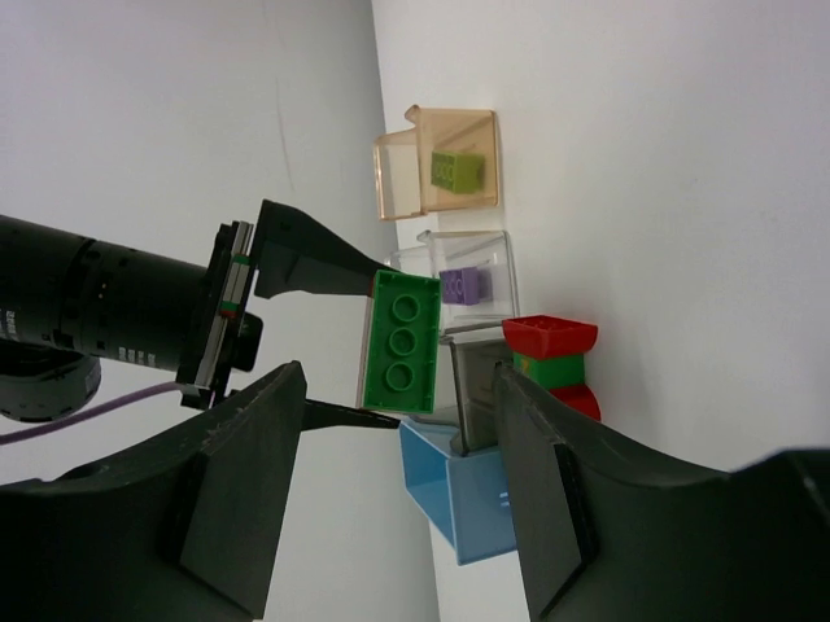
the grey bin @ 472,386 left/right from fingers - 0.044m to the right.
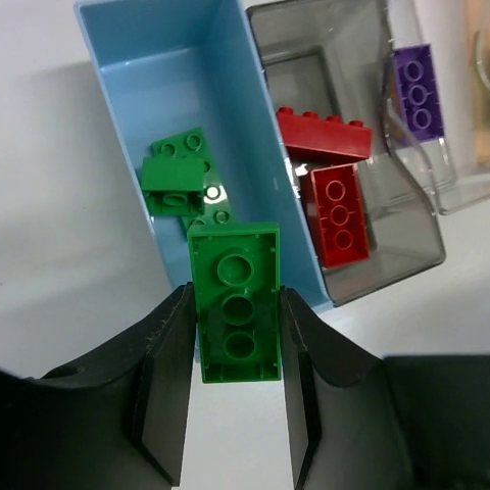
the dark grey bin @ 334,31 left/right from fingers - 0.058m to the right.
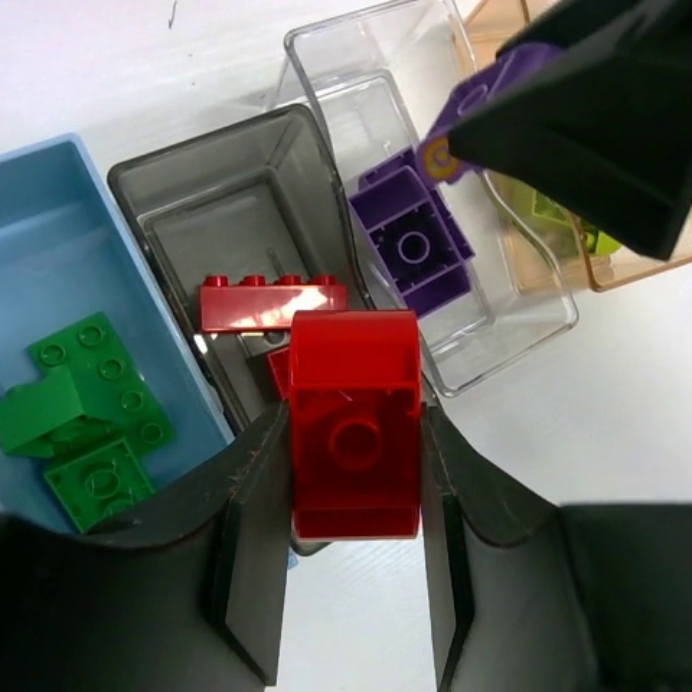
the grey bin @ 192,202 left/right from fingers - 0.082m to the left.
